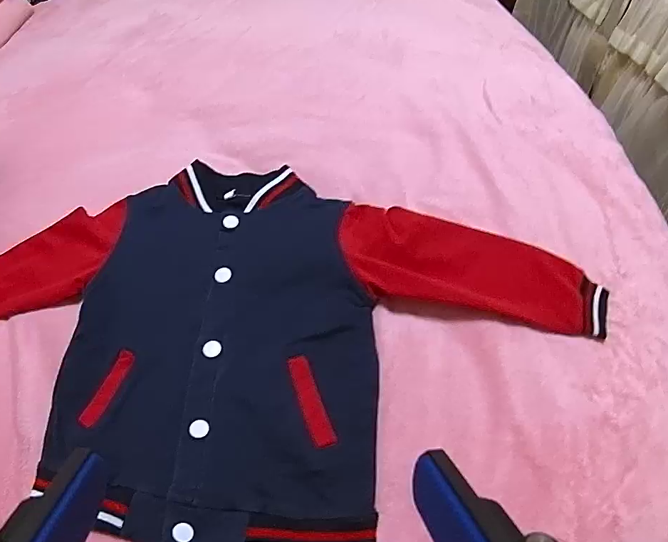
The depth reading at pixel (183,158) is 54 cm.
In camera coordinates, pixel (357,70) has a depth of 68 cm.
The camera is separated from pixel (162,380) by 36 cm.
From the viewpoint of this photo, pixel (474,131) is 57 cm away.
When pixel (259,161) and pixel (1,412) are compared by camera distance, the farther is pixel (259,161).
